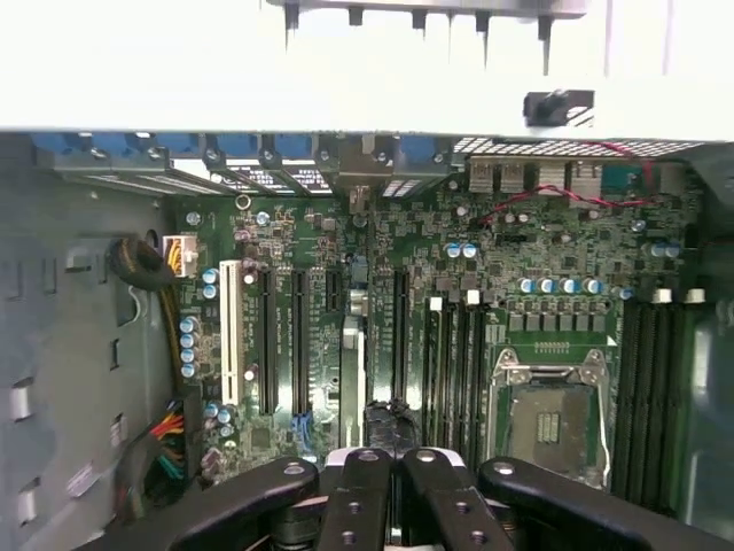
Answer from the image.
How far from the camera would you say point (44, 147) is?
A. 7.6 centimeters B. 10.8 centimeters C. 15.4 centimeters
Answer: C
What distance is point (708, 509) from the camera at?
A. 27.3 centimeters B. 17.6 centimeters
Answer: A
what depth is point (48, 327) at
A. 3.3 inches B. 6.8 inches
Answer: B
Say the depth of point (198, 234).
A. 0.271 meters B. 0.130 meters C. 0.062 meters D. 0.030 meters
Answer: A
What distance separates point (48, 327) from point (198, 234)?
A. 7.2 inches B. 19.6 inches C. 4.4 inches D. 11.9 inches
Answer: C
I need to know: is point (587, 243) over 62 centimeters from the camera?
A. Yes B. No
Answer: B
